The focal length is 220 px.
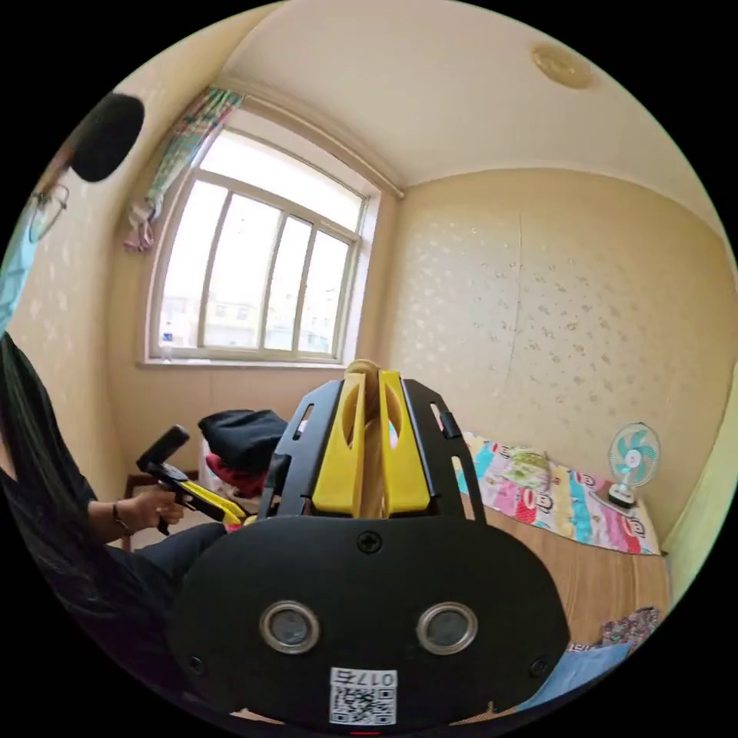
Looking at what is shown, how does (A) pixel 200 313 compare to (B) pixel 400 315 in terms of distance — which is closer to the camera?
(A) pixel 200 313

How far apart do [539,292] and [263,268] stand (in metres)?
1.951

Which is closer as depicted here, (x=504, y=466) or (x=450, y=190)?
(x=504, y=466)

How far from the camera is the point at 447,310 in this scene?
1574 mm

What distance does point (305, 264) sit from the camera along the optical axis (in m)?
1.633

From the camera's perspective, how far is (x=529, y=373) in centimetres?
116.0

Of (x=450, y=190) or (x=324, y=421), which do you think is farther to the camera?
(x=450, y=190)

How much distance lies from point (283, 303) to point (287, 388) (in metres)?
0.672

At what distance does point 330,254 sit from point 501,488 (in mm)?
2133

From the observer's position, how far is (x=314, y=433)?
80mm

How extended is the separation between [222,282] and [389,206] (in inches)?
68.95

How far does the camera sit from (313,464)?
69 mm

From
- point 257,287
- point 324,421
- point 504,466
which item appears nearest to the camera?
point 324,421

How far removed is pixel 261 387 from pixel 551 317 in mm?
1986

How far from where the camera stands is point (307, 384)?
1.638m

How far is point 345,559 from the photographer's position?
4.1 cm

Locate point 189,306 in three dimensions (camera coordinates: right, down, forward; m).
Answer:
(-1.180, -0.470, 1.125)

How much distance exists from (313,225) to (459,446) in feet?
6.781

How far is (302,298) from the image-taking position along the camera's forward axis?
66.31 inches

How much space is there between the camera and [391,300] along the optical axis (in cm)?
195.7

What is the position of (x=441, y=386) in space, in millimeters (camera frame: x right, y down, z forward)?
(583, 73, 1603)

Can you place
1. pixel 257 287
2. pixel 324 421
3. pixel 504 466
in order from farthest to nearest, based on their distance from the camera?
1. pixel 257 287
2. pixel 504 466
3. pixel 324 421

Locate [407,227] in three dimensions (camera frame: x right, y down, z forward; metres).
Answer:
(0.416, -1.465, 1.829)
